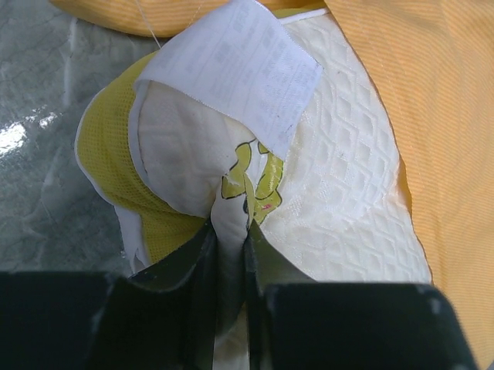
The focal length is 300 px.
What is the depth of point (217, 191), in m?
0.112
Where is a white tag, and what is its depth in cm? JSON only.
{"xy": [235, 61], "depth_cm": 12.1}
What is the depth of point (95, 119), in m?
0.121
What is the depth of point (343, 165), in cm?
19.5
